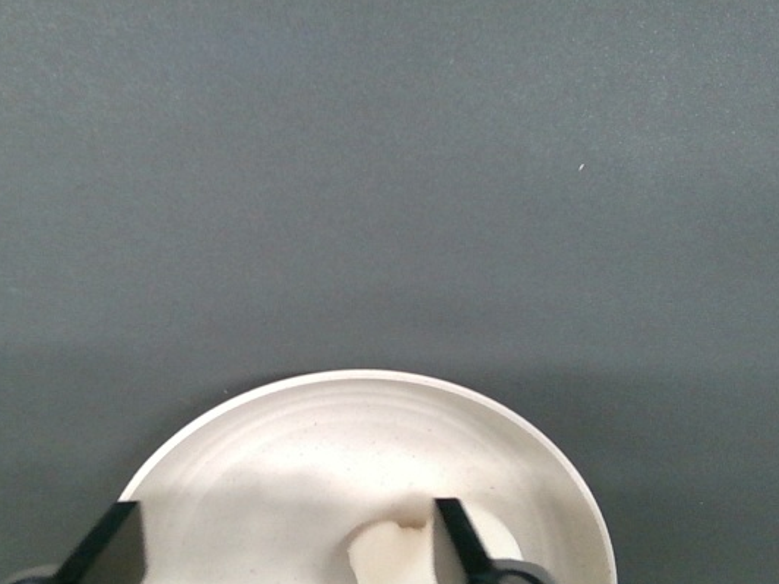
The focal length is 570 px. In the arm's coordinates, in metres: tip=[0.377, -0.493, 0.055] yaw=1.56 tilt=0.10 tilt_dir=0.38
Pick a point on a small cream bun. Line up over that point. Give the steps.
Small cream bun: at (390, 571)
Going straight down, the gripper lands at: (293, 465)
Error right in the picture ≈ 0.035 m
Error up in the picture ≈ -0.037 m
Picture right, in the arm's axes = (cos(yaw), sin(yaw)) = (cos(1.56), sin(1.56)) = (0.011, 1.000)
Picture up, in the arm's axes = (-sin(yaw), cos(yaw)) = (-1.000, 0.011)
Move = error right × picture right + error up × picture up = 0.035 × (0.011, 1.000) + (-0.037) × (-1.000, 0.011) = (0.037, 0.035) m
Target = tip + move = (0.377, -0.493) + (0.037, 0.035) = (0.414, -0.458) m
Distance to move = √(0.037² + 0.035²) = 0.051 m
Already lined up (within 0.02 m)? 0.051 ≥ 0.02, so no
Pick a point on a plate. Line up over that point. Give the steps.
Plate: at (290, 453)
Going straight down, the gripper lands at: (293, 465)
Error right in the picture ≈ -0.001 m
Error up in the picture ≈ 0.005 m
Picture right, in the arm's axes = (cos(yaw), sin(yaw)) = (cos(1.56), sin(1.56)) = (0.011, 1.000)
Picture up, in the arm's axes = (-sin(yaw), cos(yaw)) = (-1.000, 0.011)
Move = error right × picture right + error up × picture up = -0.001 × (0.011, 1.000) + 0.005 × (-1.000, 0.011) = (-0.005, -0.001) m
Target = tip + move = (0.377, -0.493) + (-0.005, -0.001) = (0.372, -0.494) m
Distance to move = √((-0.005)² + (-0.001)²) = 0.005 m
Already lined up (within 0.02 m)? 0.005 < 0.02, so yes
